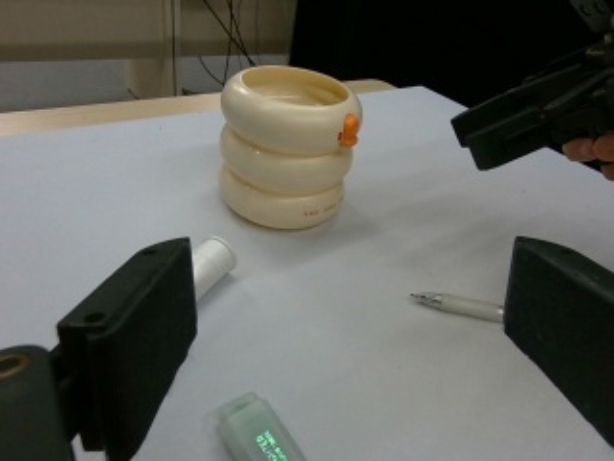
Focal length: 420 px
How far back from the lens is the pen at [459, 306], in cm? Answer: 28.1 cm
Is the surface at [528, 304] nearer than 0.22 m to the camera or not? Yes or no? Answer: yes
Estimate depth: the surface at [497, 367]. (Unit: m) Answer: 0.251 m
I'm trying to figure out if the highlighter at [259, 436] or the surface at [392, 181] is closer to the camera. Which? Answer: the highlighter at [259, 436]
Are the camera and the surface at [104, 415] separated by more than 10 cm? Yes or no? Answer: no
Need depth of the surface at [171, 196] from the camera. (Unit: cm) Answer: 33.8 cm
